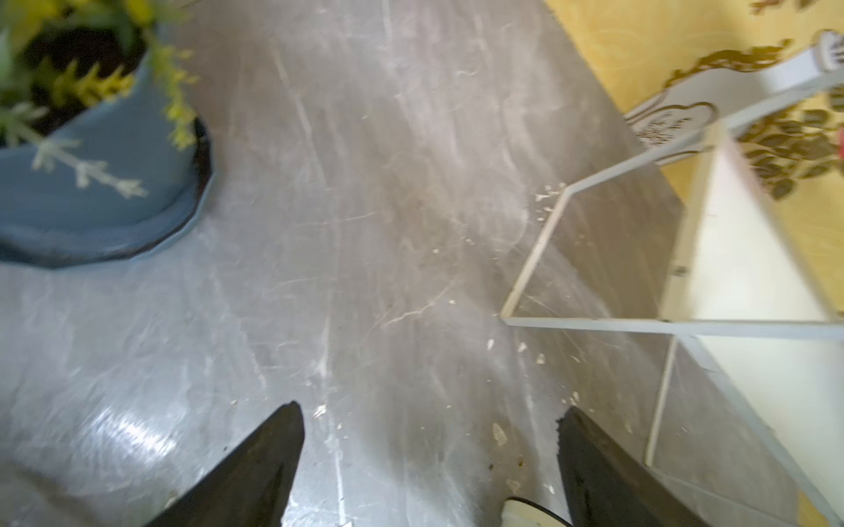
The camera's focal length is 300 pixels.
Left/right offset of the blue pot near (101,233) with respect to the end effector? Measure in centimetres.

Left 20.1 cm.

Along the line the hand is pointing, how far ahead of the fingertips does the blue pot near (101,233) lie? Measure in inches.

Around 4.2 in.

